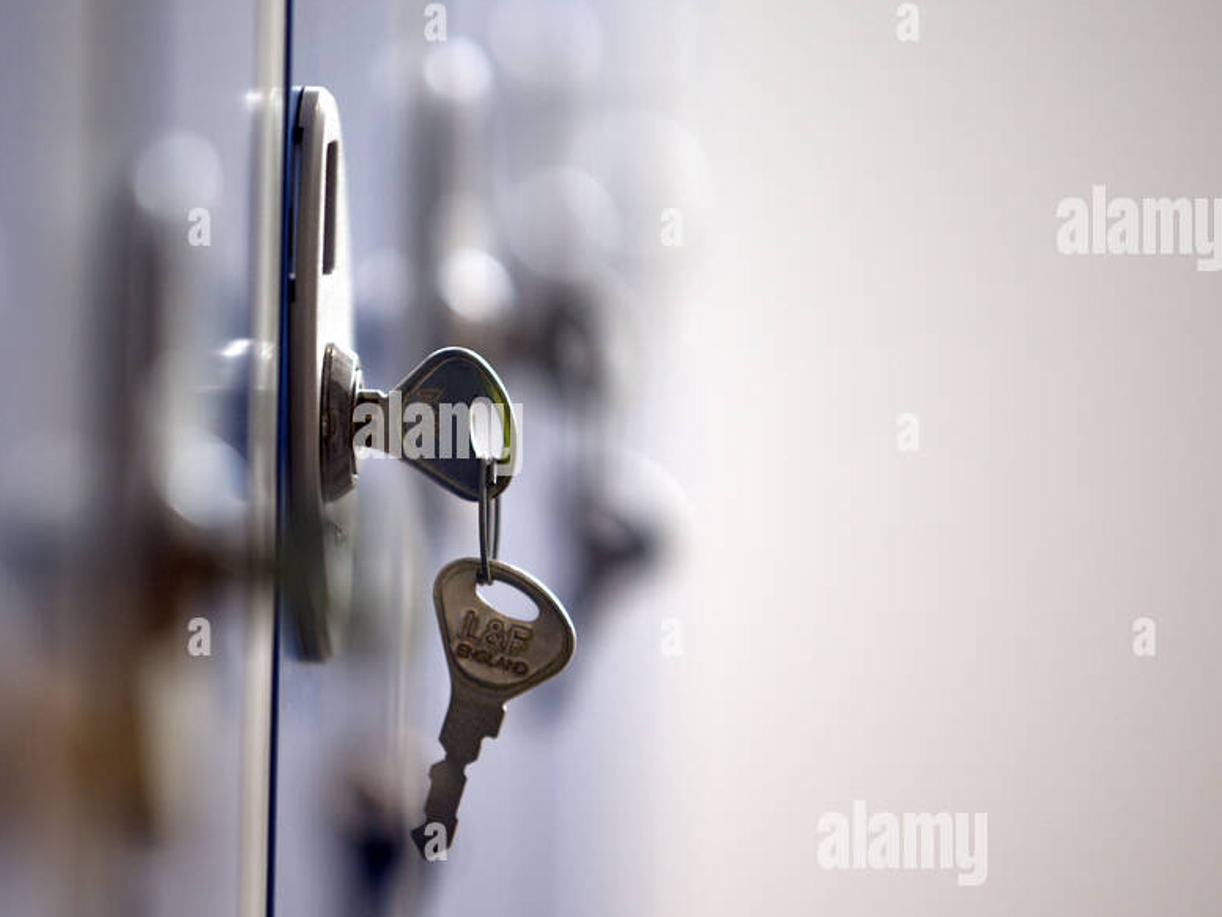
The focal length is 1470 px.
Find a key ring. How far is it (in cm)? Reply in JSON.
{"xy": [490, 523], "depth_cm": 22.7}
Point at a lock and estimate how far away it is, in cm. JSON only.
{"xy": [361, 416], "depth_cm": 21.8}
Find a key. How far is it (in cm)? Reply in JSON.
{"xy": [484, 676], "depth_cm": 23.2}
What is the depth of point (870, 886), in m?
0.33
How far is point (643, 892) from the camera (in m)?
0.32
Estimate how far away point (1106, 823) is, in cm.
32.7
